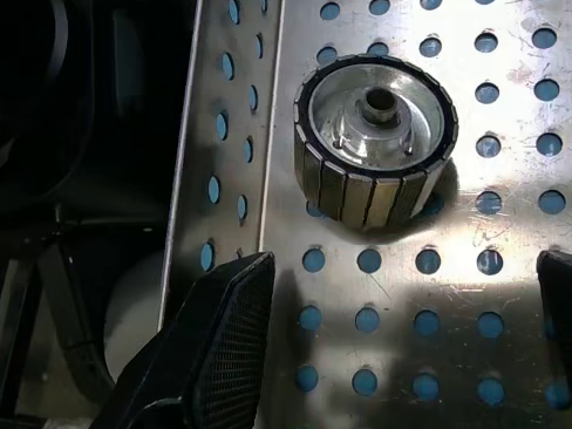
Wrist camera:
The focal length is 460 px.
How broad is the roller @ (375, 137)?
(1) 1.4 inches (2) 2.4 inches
(1)
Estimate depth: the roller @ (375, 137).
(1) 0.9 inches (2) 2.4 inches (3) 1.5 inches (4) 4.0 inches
(4)
